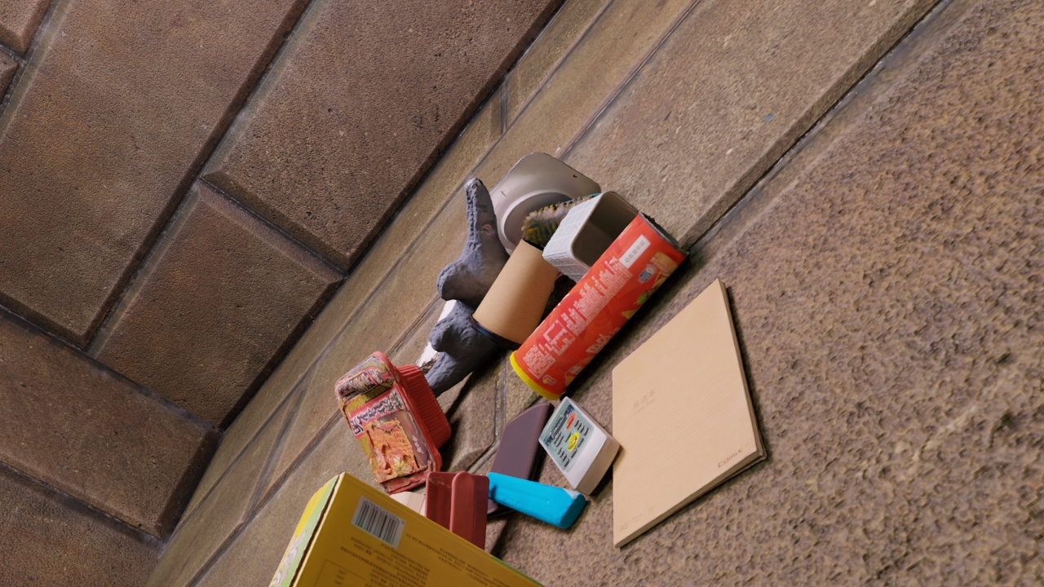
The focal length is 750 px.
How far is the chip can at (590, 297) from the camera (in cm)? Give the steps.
Edges: (665, 232), (528, 385)
Physical size across the line of sight ≈ 21.9 cm
Size in the image = sqrt((665 - 528)^2 + (385 - 232)^2) = 205 px
Distance from the camera = focal length * physical size / size in the image = 750 * 21.9 / 205 = 80.1 cm
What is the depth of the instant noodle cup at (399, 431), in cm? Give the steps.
Edges: (362, 360), (424, 482)
Physical size across the line of sight ≈ 19.1 cm
Size in the image = sqrt((424 - 362)^2 + (482 - 360)^2) = 137 px
Distance from the camera = focal length * physical size / size in the image = 750 * 19.1 / 137 = 104.6 cm
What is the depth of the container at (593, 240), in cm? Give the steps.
Edges: (619, 194), (555, 268)
Physical size across the line of sight ≈ 11.5 cm
Size in the image = sqrt((619 - 555)^2 + (268 - 194)^2) = 98 px
Distance from the camera = focal length * physical size / size in the image = 750 * 11.5 / 98 = 88.0 cm
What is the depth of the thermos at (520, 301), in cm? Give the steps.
Edges: (541, 250), (487, 334)
Physical size across the line of sight ≈ 12.8 cm
Size in the image = sqrt((541 - 487)^2 + (334 - 250)^2) = 100 px
Distance from the camera = focal length * physical size / size in the image = 750 * 12.8 / 100 = 96.0 cm
